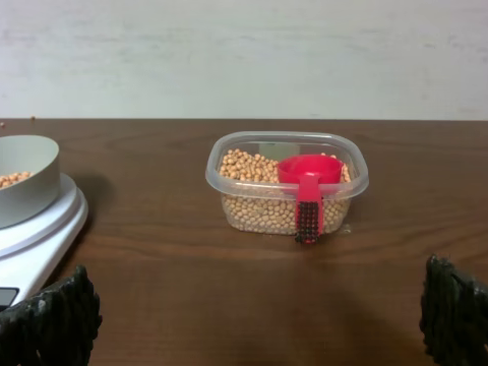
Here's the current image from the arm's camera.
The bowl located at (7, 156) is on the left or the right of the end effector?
left
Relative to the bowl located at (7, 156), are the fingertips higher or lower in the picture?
lower
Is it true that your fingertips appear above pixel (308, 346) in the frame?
yes
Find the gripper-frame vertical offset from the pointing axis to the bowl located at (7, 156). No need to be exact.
down 5 centimeters
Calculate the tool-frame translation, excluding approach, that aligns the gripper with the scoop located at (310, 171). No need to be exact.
right 6 centimeters; down 6 centimeters
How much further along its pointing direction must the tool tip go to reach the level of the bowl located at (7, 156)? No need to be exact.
about 26 centimeters
